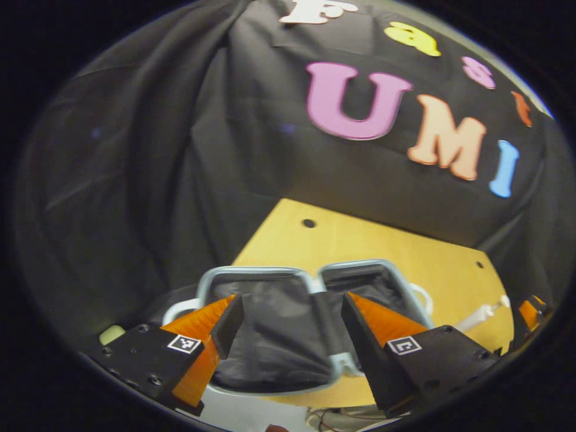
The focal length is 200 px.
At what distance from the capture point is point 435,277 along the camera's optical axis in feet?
1.562

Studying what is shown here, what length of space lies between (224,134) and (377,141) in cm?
54.7

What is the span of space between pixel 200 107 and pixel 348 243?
784 mm

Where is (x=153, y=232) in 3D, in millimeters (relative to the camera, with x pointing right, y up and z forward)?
(-523, -70, 614)

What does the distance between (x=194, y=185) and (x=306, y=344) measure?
74.5 centimetres

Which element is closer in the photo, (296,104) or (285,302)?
(285,302)

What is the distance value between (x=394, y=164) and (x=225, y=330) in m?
0.680

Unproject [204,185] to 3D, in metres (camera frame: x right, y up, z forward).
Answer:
(-0.353, 0.145, 0.746)

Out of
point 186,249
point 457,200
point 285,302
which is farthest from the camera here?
point 186,249

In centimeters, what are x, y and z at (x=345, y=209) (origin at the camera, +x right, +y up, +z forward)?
(22.5, 3.1, 72.2)

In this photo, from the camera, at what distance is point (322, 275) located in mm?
400

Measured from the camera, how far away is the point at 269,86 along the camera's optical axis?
0.529m

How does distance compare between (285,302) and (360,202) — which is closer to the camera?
(285,302)

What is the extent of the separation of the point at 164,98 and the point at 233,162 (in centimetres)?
40.6

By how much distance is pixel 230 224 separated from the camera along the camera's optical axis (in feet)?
2.858

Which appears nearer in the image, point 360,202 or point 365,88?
point 365,88

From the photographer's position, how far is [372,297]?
1.309 feet

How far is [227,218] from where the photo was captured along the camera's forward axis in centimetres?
85.3

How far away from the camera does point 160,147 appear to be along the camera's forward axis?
52.1 cm

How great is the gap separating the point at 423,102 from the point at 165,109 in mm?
858

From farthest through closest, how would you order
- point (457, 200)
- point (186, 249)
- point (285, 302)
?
point (186, 249) → point (457, 200) → point (285, 302)

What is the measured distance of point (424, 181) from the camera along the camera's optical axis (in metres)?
0.553

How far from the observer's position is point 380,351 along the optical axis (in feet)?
0.201
